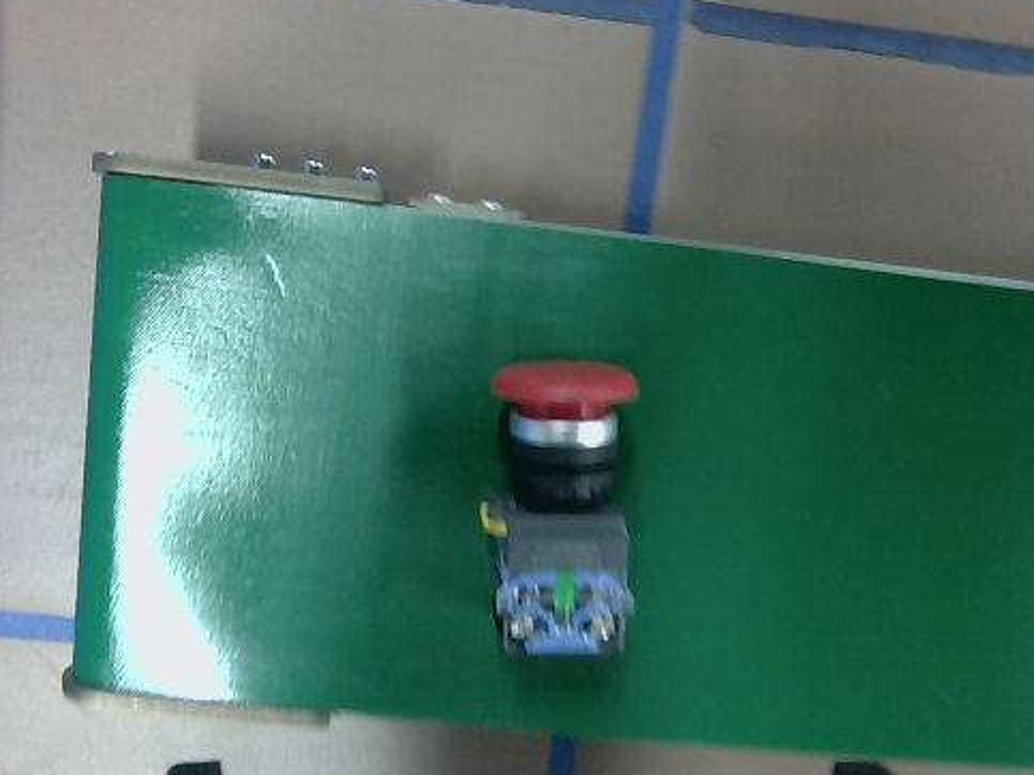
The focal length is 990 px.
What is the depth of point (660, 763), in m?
0.39
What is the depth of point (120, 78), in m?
0.34
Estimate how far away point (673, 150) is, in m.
0.35
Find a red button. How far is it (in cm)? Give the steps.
Location: (570, 390)
Endpoints: (493, 389), (636, 389)
Span in pixels = 636 - 493 = 143 px
True span ~ 4.2 cm
Depth = focal length * true span / span in pixels = 990 * 4.2 / 143 = 29.1 cm
